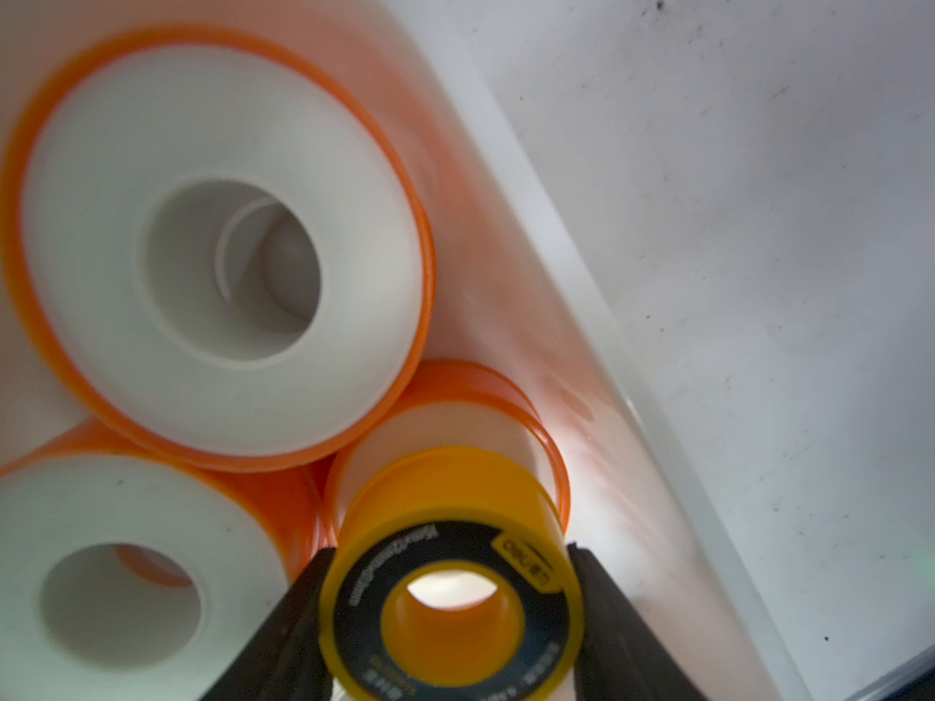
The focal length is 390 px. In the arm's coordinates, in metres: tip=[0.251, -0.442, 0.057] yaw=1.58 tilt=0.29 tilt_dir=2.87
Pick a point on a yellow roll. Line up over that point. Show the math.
Yellow roll: at (455, 509)
Where the gripper would land: (456, 473)
Offset right in the picture ≈ -0.004 m
Offset up in the picture ≈ 0.027 m (measured parallel to the ground, though from here the point appears below the landing spot)
Picture right, in the arm's axes = (cos(yaw), sin(yaw)) = (cos(1.58), sin(1.58)) = (-0.009, 1.000)
Picture up, in the arm's axes = (-sin(yaw), cos(yaw)) = (-1.000, -0.009)
Move = offset right × picture right + offset up × picture up = -0.004 × (-0.009, 1.000) + 0.027 × (-1.000, -0.009) = (-0.027, -0.004) m
Target = tip + move = (0.251, -0.442) + (-0.027, -0.004) = (0.224, -0.446) m
Distance to move = √((-0.027)² + (-0.004)²) = 0.027 m
Lined up before moving (within 0.02 m)? 0.027 ≥ 0.02, so no
